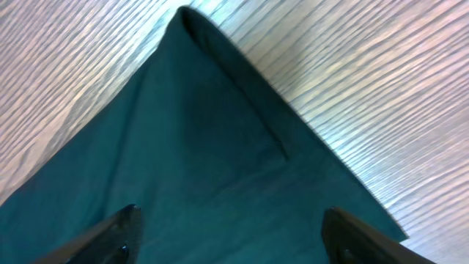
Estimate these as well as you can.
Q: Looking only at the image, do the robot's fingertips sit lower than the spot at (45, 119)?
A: Yes.
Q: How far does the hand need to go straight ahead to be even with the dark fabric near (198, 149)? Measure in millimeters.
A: The approach-axis offset between the TCP and the dark fabric is 130 mm.
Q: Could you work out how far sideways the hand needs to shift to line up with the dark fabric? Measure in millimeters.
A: The arm's lateral step to align the jaws with the dark fabric is 34 mm to the left.
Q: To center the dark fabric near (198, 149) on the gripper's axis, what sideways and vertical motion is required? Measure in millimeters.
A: Aligning the claw with the dark fabric near (198, 149) in the gripper frame takes 34 mm to the left and 42 mm down.
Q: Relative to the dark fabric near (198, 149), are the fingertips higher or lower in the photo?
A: The fingertips are lower in the photo.
